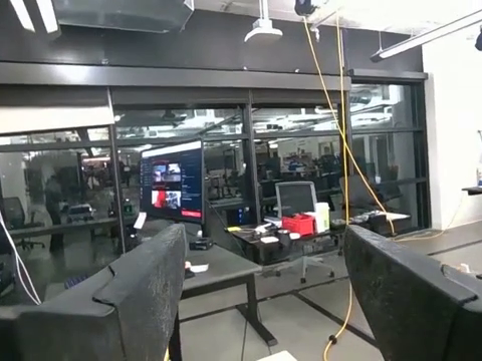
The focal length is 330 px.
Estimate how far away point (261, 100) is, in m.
3.819
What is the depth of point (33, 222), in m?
3.107
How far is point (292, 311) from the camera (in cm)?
290.3
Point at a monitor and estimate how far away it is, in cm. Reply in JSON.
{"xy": [171, 199], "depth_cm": 134.2}
